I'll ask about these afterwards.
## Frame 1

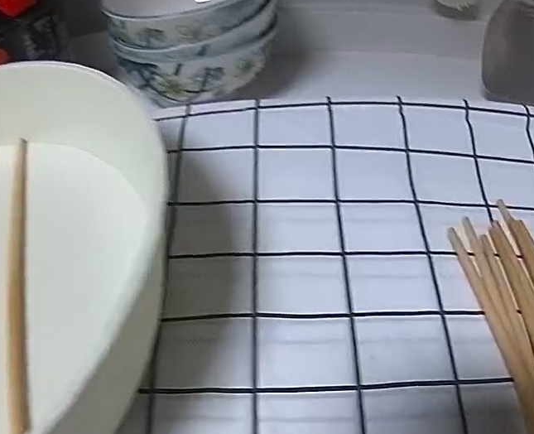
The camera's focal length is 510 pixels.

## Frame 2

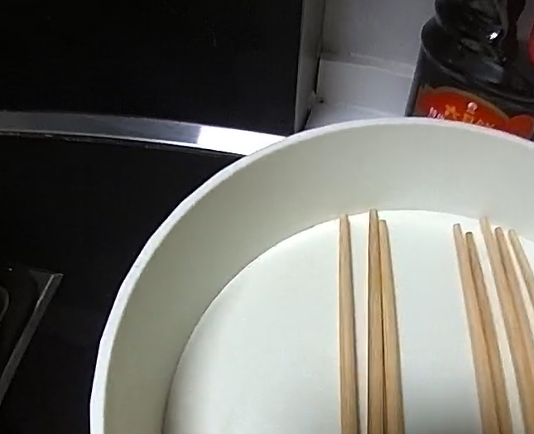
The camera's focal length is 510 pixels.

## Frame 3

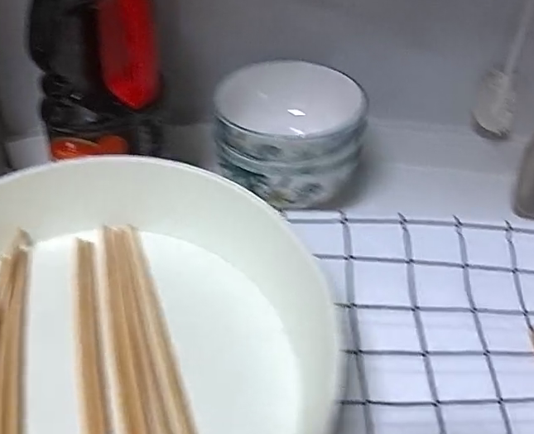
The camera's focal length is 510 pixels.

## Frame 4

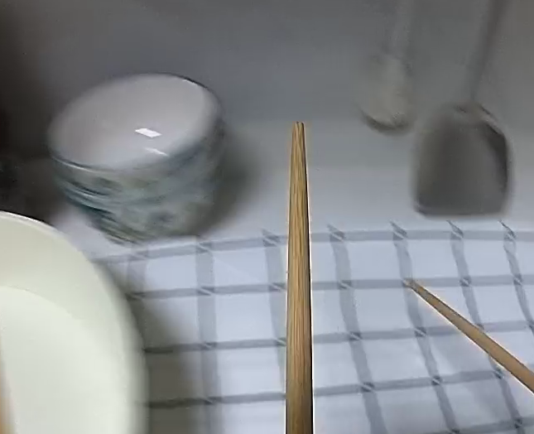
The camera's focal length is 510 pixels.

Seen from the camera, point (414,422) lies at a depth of 0.270 m.
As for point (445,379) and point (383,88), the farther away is point (383,88).
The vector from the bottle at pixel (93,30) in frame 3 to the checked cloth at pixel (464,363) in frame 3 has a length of 0.337 m.
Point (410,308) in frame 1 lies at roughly 0.246 m from the camera.
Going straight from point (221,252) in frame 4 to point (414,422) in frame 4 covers 0.171 m.
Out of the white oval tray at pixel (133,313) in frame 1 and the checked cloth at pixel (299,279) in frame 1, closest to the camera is the white oval tray.
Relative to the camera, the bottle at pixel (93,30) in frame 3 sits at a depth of 0.314 m.
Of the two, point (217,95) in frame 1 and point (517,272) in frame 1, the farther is point (217,95) in frame 1.
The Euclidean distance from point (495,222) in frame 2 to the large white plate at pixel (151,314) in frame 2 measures 0.199 m.
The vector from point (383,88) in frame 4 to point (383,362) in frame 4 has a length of 0.240 m.
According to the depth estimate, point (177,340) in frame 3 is 0.292 m from the camera.
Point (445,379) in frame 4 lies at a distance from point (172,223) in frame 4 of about 0.211 m.
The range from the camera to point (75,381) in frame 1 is 0.136 m.
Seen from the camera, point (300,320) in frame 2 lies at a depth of 0.231 m.
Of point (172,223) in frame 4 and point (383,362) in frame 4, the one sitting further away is point (172,223) in frame 4.
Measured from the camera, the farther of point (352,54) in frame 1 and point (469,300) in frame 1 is point (352,54) in frame 1.
